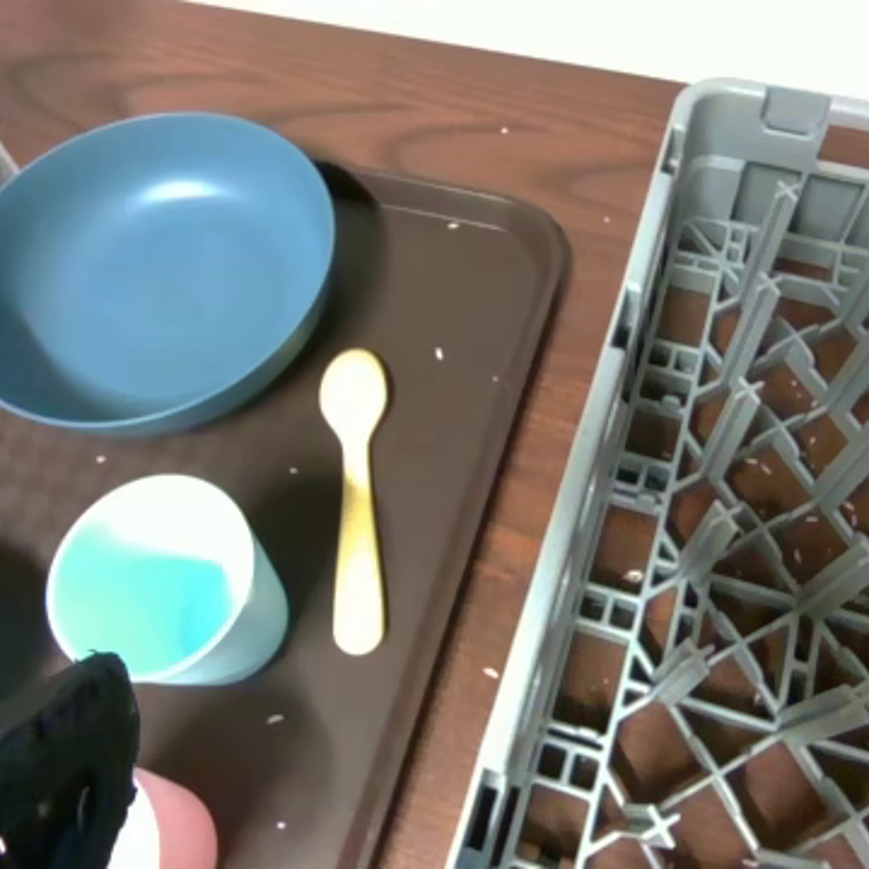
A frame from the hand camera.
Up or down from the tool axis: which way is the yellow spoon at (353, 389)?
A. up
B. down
B
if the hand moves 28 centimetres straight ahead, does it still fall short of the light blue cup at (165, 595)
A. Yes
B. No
B
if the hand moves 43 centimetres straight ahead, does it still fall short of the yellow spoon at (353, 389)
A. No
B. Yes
A
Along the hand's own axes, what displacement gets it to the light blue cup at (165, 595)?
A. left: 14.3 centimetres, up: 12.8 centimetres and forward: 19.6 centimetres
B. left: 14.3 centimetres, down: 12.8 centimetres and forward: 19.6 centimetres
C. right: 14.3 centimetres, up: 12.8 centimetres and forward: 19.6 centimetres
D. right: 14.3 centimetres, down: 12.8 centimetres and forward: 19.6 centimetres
B
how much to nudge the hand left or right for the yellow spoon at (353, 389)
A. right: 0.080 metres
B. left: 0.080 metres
B
